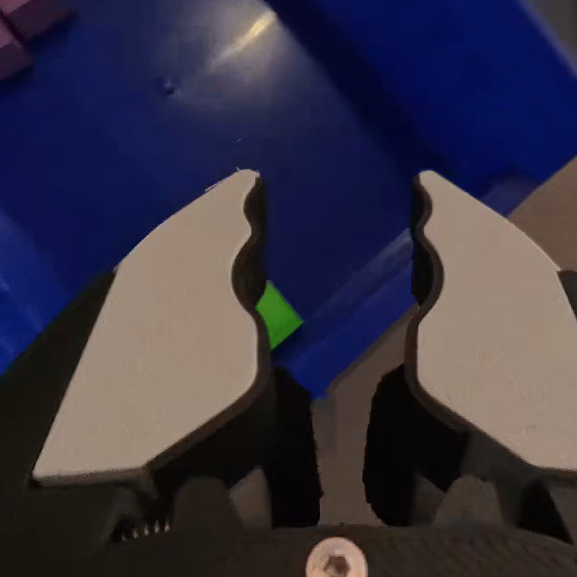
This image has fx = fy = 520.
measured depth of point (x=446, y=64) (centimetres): 21
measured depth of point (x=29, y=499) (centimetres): 7
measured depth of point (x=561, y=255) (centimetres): 28
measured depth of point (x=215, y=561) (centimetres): 6
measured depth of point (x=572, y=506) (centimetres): 6
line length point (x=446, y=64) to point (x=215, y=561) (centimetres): 21
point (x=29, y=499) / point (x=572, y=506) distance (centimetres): 6
